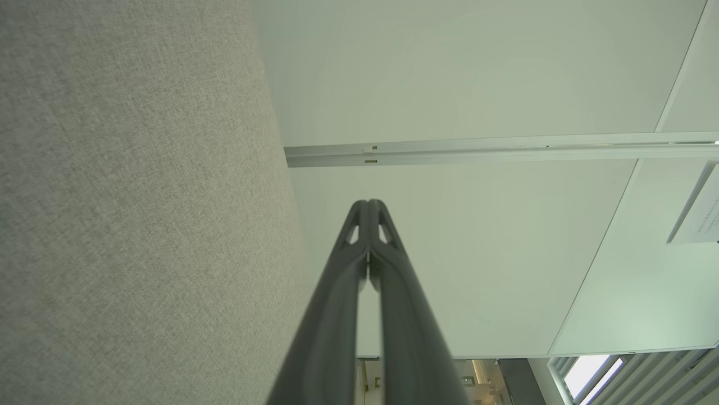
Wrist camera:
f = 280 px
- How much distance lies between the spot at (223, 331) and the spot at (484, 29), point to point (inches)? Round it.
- I get 27 in.
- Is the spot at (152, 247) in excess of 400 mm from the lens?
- No.
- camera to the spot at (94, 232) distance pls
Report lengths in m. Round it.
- Approximately 0.13 m.
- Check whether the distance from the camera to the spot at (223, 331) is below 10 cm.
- No.
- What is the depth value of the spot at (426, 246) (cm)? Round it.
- Its depth is about 90 cm.
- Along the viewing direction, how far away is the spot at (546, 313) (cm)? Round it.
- Depth: 104 cm.
